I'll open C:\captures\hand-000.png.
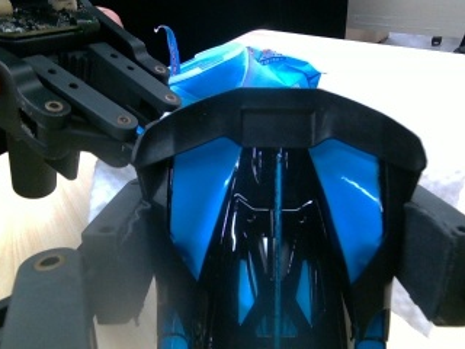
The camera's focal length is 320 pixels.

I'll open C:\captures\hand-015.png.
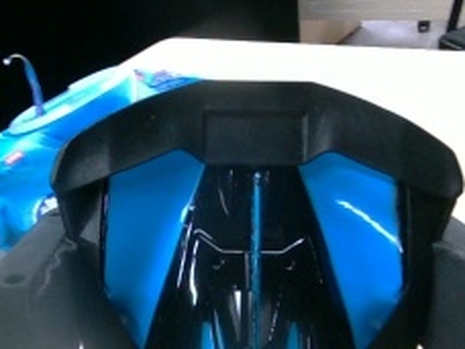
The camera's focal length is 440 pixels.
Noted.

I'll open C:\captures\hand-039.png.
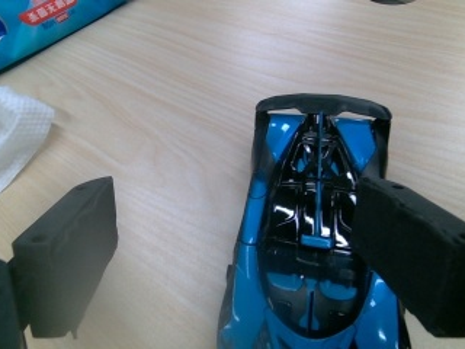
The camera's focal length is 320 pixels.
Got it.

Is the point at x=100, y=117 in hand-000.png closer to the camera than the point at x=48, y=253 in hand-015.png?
No
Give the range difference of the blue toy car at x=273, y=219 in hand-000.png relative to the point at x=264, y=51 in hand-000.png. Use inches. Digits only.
-10.0
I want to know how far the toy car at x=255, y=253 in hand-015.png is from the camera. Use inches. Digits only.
3.0
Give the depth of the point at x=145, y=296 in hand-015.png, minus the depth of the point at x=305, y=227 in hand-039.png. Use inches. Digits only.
-2.3
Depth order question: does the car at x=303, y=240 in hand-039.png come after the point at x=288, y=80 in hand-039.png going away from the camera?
No
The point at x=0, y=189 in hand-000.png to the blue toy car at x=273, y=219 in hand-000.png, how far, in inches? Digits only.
16.8
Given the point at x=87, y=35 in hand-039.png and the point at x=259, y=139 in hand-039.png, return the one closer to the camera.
point at x=259, y=139 in hand-039.png
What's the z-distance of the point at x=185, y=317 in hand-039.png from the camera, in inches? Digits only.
5.6
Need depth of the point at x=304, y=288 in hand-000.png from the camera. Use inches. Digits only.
3.1
